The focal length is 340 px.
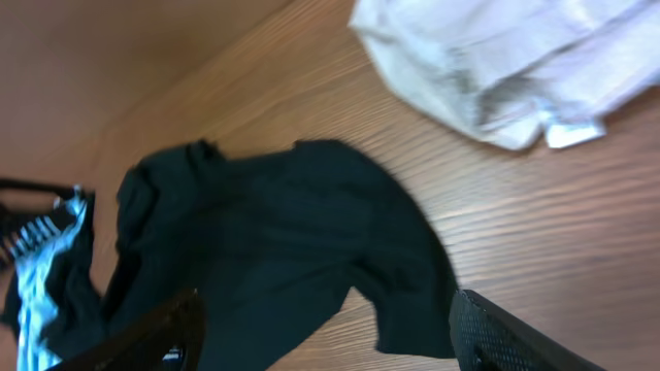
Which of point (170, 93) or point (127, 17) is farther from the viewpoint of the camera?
point (170, 93)

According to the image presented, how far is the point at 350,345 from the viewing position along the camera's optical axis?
378mm

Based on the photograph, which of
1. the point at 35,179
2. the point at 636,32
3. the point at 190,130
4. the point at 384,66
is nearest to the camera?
the point at 636,32

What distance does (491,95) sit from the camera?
27.1cm

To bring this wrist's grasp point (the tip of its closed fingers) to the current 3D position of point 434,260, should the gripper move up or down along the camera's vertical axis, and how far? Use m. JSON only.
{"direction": "down", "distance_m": 0.045}

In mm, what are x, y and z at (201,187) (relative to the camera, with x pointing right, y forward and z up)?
(-199, 531, -5)

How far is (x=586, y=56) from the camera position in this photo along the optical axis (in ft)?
0.818

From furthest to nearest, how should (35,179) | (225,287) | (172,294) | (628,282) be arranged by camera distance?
1. (35,179)
2. (172,294)
3. (225,287)
4. (628,282)

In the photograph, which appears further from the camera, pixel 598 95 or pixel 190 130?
pixel 190 130

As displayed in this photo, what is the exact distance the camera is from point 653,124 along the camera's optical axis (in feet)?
0.936

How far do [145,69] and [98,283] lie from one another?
0.405 m

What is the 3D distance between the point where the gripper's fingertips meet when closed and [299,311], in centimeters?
34.2

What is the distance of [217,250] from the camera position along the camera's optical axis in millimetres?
493

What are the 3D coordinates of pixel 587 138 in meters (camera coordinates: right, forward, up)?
(0.229, 0.291, 0.040)

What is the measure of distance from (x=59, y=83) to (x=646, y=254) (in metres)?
0.795

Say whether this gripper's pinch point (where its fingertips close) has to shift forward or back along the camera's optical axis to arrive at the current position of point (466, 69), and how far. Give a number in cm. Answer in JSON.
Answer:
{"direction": "forward", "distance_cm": 17.1}

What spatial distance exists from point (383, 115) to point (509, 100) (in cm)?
14.8

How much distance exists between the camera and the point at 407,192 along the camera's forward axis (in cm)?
37.7

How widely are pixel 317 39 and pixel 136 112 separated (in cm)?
41.3

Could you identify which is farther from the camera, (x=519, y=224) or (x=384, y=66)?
(x=384, y=66)

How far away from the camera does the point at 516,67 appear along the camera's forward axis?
0.255 metres

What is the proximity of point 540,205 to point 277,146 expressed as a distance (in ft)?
1.064

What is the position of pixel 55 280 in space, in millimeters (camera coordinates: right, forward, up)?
(-518, 631, -185)

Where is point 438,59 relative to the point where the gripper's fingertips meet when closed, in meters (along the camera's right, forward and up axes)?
(0.096, 0.192, 0.142)

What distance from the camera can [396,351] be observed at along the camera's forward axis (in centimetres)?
35.2

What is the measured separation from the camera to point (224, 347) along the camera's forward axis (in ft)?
1.501

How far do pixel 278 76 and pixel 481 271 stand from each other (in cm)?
37.3
